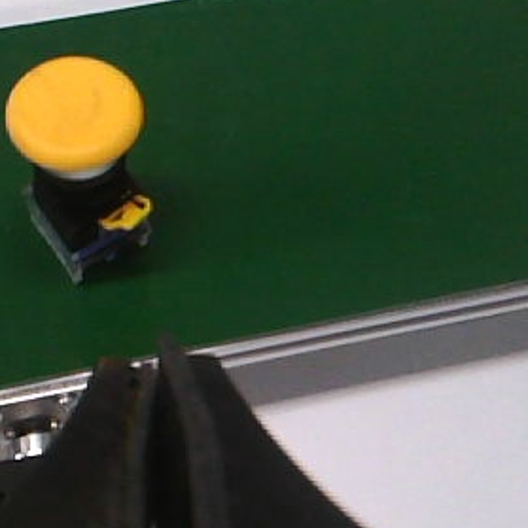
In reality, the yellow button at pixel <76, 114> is 38 mm wide.
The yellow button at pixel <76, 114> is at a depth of 254 mm.
